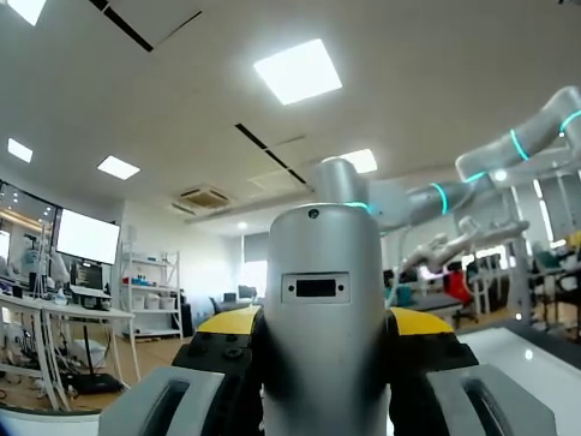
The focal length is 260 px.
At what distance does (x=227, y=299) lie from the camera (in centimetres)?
574.0

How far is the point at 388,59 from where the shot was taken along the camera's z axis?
67.65 inches

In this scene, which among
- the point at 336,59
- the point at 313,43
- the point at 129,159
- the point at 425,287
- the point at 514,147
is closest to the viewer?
the point at 514,147

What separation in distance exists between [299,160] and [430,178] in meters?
2.164

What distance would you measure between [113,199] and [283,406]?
18.483ft

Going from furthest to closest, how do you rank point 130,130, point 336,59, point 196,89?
point 130,130, point 196,89, point 336,59

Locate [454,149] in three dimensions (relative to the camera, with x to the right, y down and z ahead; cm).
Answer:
(231.3, -96.6, 298.5)

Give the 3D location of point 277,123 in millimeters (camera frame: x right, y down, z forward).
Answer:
(-155, -1008, 2595)

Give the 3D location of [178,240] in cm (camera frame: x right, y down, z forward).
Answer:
(-245.3, 51.6, 515.0)

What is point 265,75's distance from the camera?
6.113 ft

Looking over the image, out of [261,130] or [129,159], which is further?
[129,159]

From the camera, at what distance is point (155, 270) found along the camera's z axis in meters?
4.494

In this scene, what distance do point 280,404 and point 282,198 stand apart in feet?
14.827

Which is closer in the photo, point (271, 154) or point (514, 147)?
point (514, 147)

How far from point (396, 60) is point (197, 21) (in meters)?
1.650

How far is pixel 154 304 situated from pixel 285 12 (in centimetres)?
473.3

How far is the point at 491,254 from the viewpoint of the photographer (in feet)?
11.558

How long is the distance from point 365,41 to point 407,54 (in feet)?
1.327

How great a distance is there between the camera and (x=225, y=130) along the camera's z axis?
2.661m

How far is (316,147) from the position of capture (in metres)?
3.065

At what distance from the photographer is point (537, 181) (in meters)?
3.083

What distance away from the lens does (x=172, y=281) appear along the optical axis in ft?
15.595

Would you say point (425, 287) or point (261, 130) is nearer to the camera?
point (261, 130)
